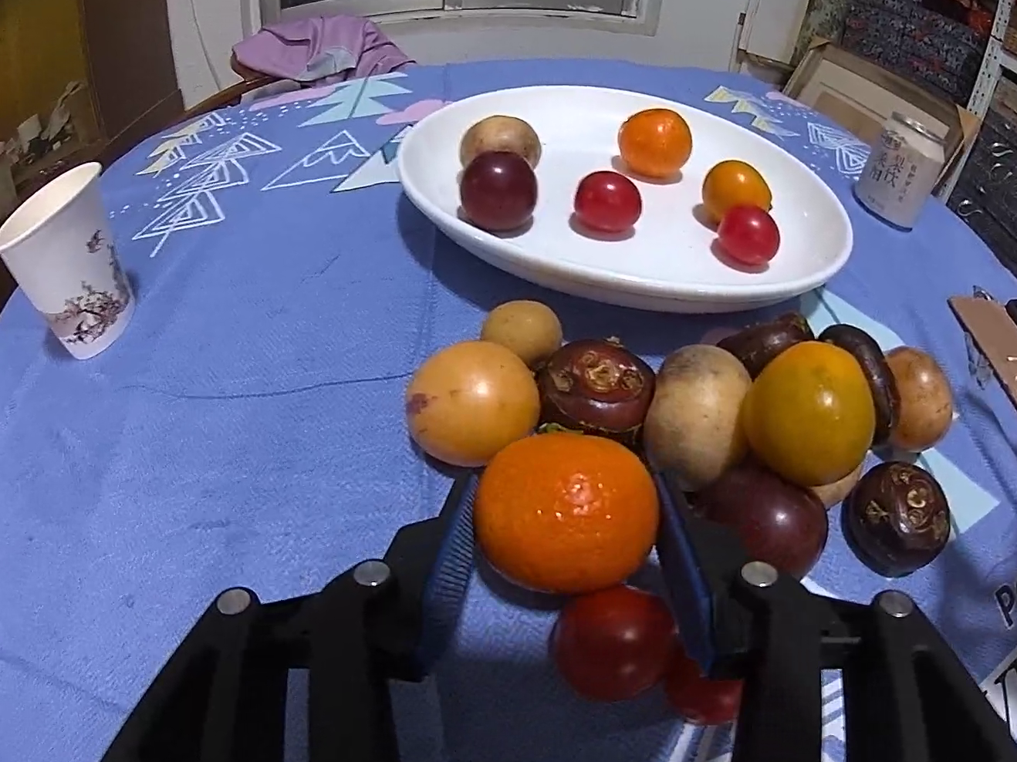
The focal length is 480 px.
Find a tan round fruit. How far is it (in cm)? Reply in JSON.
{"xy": [525, 327], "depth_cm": 15.8}
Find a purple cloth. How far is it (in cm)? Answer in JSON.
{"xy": [324, 48], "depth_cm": 72.9}
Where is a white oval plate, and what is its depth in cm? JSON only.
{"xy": [822, 240], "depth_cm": 22.7}
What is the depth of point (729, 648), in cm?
6.2
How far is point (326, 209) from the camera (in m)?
0.24
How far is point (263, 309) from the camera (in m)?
0.18
